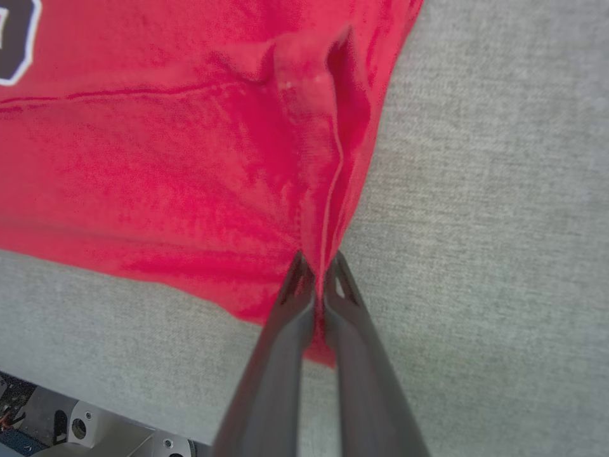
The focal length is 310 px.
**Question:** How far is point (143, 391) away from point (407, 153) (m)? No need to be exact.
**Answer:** 0.15 m

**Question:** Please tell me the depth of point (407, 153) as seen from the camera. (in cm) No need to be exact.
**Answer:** I'd estimate 10 cm.

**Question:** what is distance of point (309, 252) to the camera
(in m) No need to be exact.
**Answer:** Point (309, 252) sits about 0.10 m away.

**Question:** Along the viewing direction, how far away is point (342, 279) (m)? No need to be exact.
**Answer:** 0.09 m or so.

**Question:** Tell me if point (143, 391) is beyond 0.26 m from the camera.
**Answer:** no

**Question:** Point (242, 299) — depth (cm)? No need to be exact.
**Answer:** Looks like 11 cm.

